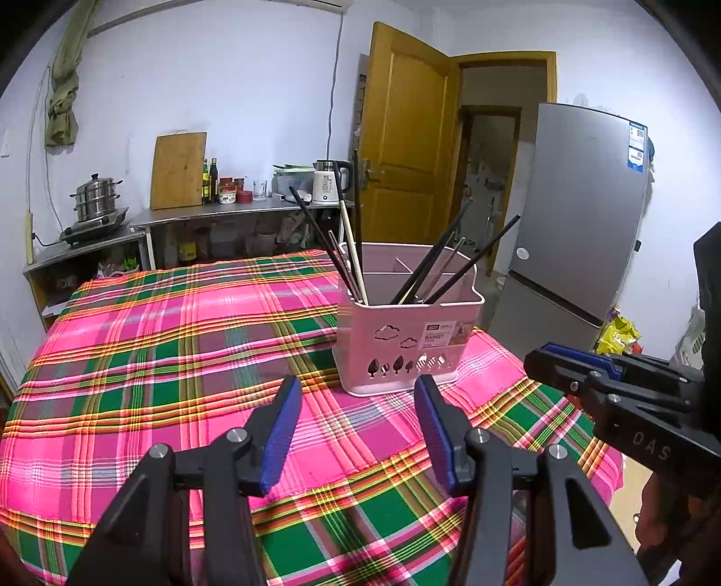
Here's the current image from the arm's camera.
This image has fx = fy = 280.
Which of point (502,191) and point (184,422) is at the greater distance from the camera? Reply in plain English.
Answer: It's point (502,191).
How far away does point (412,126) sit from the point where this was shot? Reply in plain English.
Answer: It's about 1.460 meters away.
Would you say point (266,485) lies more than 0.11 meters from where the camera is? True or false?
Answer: False.
